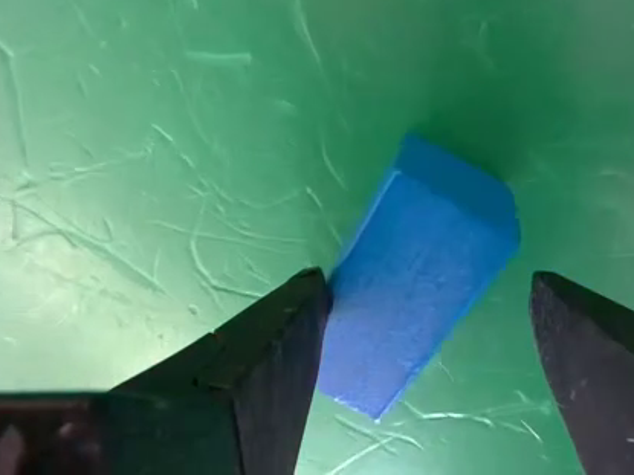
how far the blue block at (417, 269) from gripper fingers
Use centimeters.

approximately 1.3 centimetres

